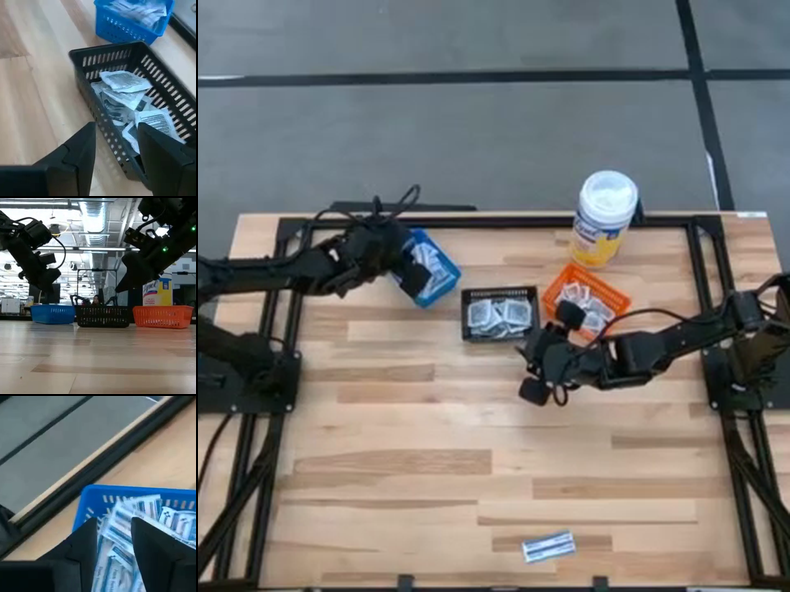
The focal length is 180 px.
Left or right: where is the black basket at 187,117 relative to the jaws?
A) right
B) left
A
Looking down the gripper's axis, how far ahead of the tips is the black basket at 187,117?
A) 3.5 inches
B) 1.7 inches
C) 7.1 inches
A
